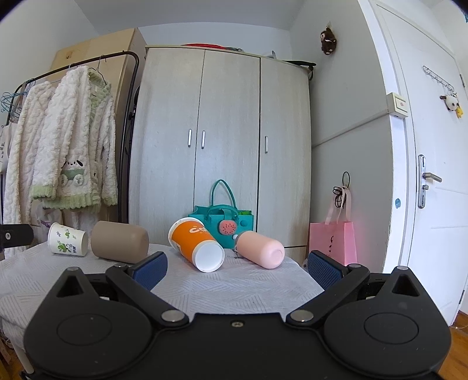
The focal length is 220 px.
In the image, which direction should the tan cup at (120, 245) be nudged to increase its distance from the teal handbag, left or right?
Left.
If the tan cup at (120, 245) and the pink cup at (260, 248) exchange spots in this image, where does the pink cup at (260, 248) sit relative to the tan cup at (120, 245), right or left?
Left.
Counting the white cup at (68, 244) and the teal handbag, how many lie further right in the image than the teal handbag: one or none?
None.
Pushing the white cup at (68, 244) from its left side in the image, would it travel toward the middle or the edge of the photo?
The middle.
